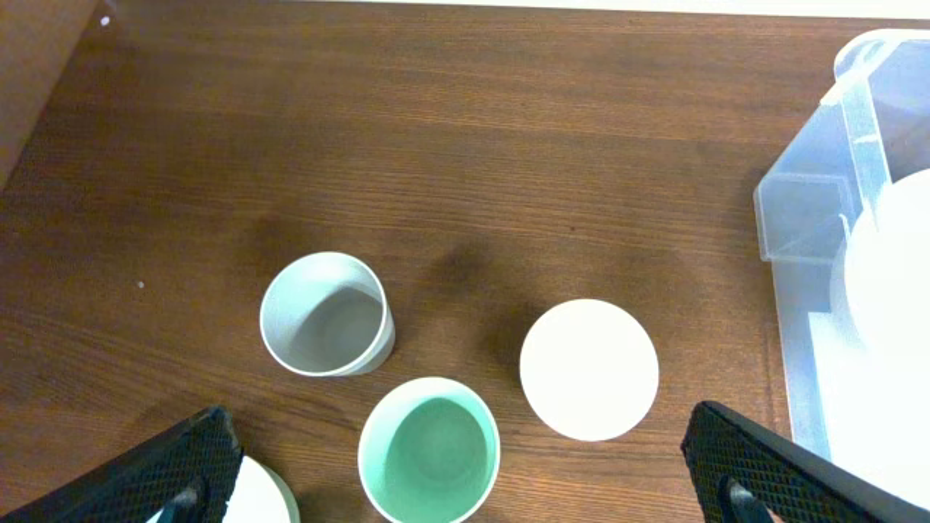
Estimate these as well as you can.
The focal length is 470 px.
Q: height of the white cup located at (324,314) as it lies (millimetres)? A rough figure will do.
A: ~87 mm
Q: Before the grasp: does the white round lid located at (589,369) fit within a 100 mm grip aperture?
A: Yes
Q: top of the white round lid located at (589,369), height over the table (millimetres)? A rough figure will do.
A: ~87 mm
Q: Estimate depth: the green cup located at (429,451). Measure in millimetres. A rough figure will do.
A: ~330 mm
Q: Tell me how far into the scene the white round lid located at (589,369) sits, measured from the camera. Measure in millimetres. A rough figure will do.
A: ~263 mm
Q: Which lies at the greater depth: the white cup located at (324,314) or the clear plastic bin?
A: The white cup
